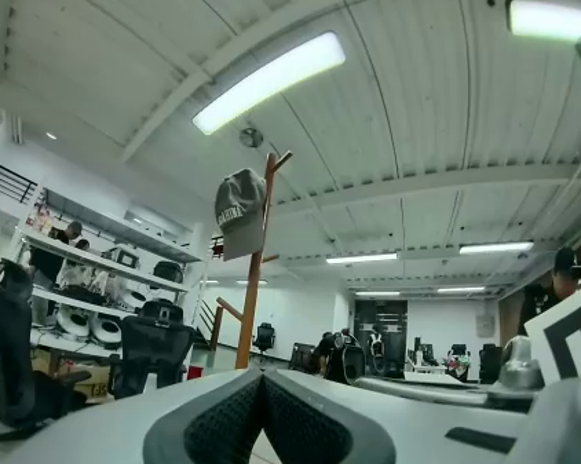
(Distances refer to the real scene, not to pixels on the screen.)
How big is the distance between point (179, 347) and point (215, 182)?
6.664ft

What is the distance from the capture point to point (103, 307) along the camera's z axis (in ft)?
3.915

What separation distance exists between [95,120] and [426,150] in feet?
10.744

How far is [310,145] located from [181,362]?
2.098 m

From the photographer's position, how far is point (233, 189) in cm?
50.8

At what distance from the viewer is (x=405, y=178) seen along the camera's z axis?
211.2 centimetres

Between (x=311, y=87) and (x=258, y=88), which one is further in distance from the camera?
(x=311, y=87)

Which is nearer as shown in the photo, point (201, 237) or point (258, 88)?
point (258, 88)

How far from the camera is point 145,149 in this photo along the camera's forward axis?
202.6cm

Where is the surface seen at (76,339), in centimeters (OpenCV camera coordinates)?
(-174.2, 81.4, 100.9)

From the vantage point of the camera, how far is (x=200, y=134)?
6.160 feet

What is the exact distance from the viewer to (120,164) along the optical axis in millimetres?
1947

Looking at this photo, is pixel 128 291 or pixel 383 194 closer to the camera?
pixel 128 291

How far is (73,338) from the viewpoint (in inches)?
38.95

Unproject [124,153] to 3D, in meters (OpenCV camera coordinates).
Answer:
(-1.723, -0.929, 1.802)

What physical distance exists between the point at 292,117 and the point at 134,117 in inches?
59.92

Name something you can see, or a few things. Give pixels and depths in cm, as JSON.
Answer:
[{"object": "stand", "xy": [255, 281], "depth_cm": 49.5}]

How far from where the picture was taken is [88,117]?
1.516 meters
